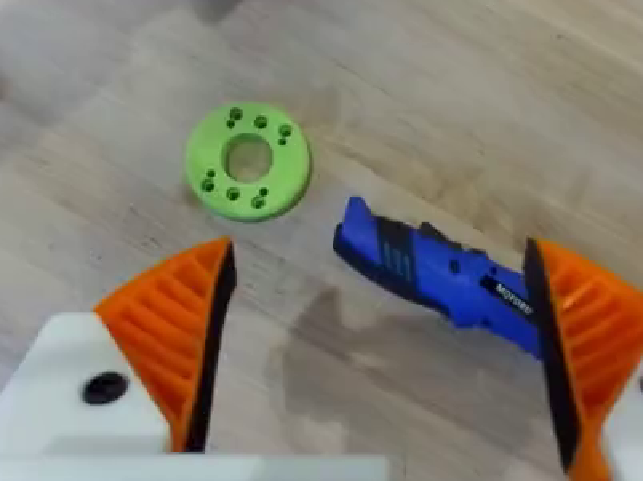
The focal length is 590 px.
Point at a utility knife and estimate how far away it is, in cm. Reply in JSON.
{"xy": [435, 275], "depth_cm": 40.2}
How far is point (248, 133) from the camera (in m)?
0.43
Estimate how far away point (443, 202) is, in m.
0.45
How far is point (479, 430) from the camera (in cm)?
42.6
